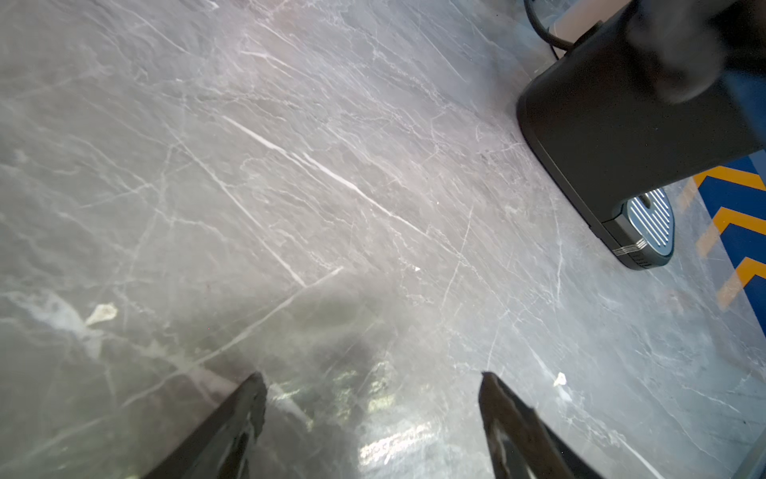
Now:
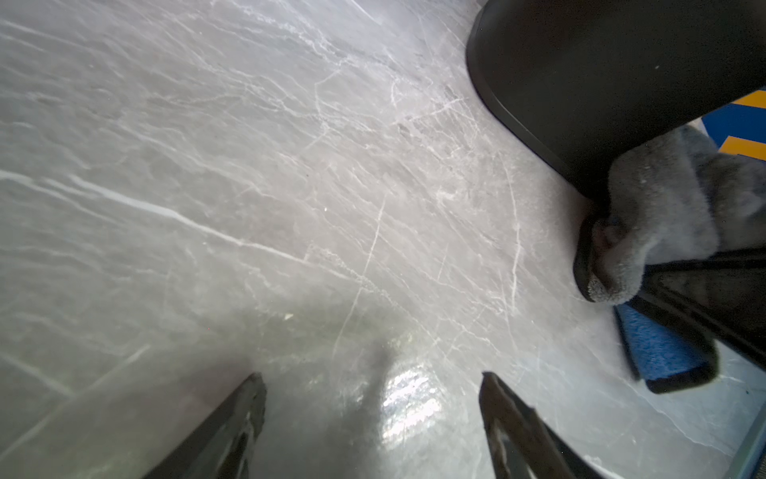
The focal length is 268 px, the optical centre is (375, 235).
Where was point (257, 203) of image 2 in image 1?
[399, 190]
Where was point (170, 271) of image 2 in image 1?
[353, 223]
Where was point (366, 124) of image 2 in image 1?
[460, 150]
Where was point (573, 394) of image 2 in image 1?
[602, 379]
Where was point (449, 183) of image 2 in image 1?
[513, 201]
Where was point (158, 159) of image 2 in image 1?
[347, 152]
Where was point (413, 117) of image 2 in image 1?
[490, 150]
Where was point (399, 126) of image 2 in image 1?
[481, 155]
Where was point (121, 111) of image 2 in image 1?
[328, 119]
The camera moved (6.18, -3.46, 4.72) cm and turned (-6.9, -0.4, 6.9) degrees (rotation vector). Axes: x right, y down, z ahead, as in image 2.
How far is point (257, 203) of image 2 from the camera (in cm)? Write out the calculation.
In image 1: (399, 190)
Lens distortion: small
With the camera's turn undone = (399, 190) rotated by (6.9, 0.4, -6.9) degrees = (394, 153)
Disparity in x = 394 − 257 = 137 px
Pixels from centre = 394 − 375 = 19 px
Depth = (focal length × move right − pixels from centre × move ahead) / disparity = (268 × 6.18 − 19 × 4.72) / 137 = (1656.24 − 89.68) / 137 = 1566.56 / 137 = 11.4 cm
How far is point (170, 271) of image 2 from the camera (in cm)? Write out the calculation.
In image 1: (353, 223)
Lens distortion: small
With the camera's turn undone = (353, 223) rotated by (6.9, 0.4, -6.9) degrees = (351, 193)
Disparity in x = 351 − 170 = 181 px
Pixels from centre = 351 − 375 = -24 px
Depth = (focal length × move right − pixels from centre × move ahead) / disparity = (268 × 6.18 − (-24) × 4.72) / 181 = (1656.24 − (-113.28)) / 181 = 1769.52 / 181 = 9.8 cm
